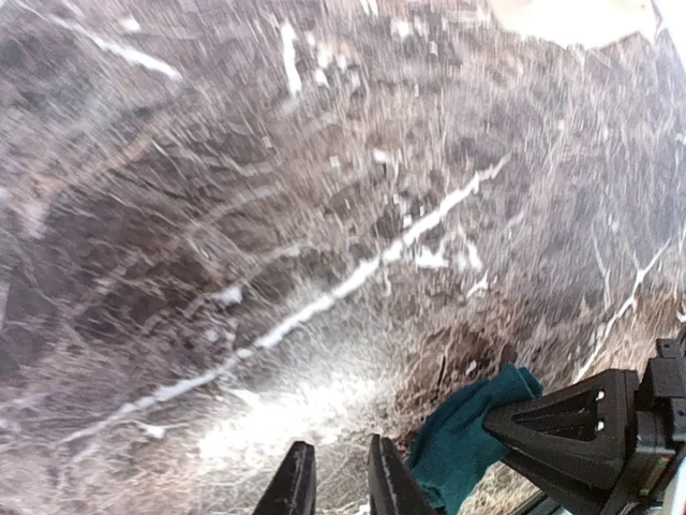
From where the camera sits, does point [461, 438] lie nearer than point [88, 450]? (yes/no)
No
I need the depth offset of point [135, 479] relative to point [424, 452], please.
About -1.2 in
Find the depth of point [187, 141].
About 5.7 in
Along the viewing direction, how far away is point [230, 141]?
About 5.9 in
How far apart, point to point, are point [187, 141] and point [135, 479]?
About 6.1 in
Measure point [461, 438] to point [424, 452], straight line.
About 0.8 in
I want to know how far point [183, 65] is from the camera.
About 5.6 in
